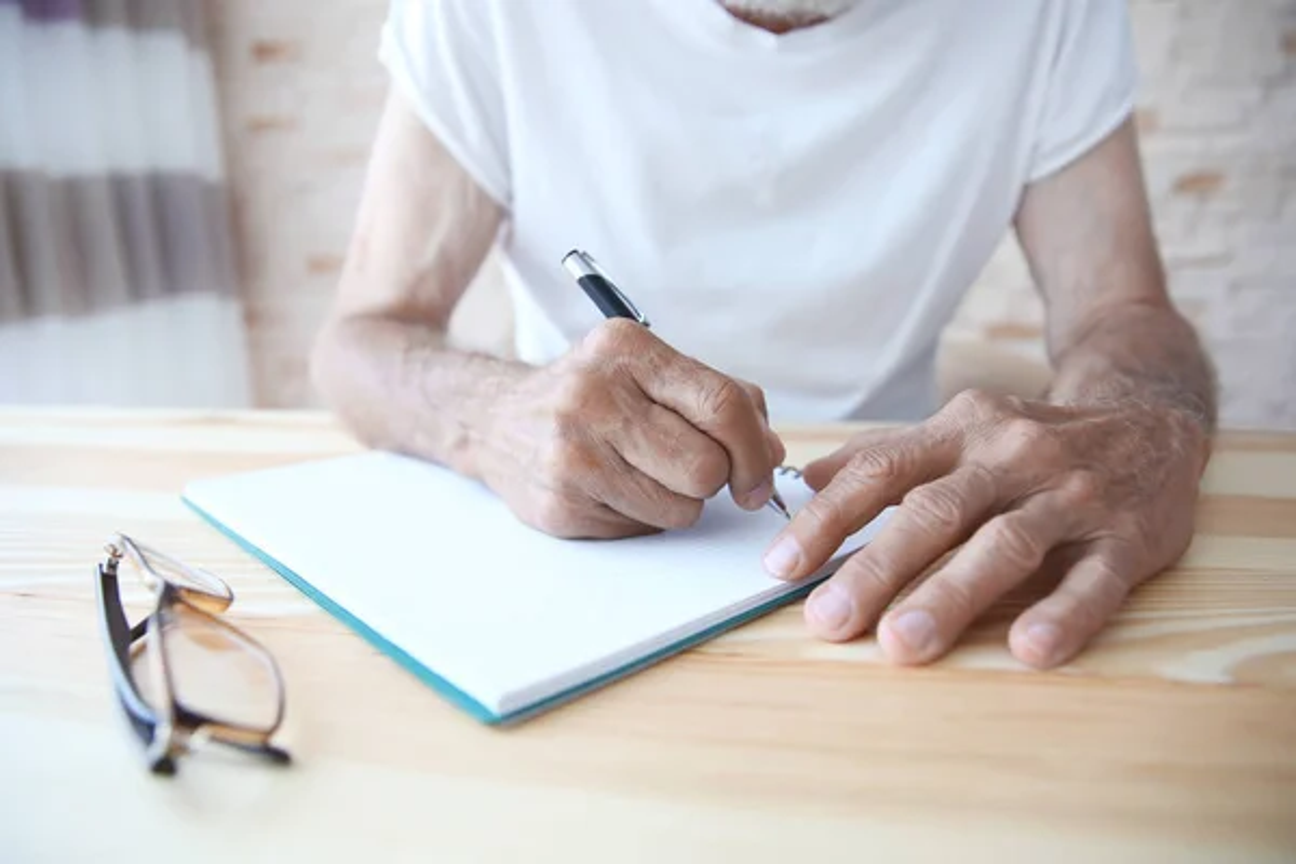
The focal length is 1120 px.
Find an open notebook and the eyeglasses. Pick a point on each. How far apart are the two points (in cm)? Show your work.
Open notebook: at (495, 575), depth: about 47.2 cm
Eyeglasses: at (186, 662), depth: about 39.1 cm
Difference across the image: about 9.8 cm
Depth difference = 47.2 - 39.1 = 8.1 cm
Straight-line distance = sqrt(difference across the image^2 + depth difference^2) = sqrt(9.8^2 + 8.1^2) = 12.7 cm
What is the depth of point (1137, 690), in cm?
40.2
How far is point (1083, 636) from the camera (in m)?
0.426
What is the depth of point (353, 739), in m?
0.373
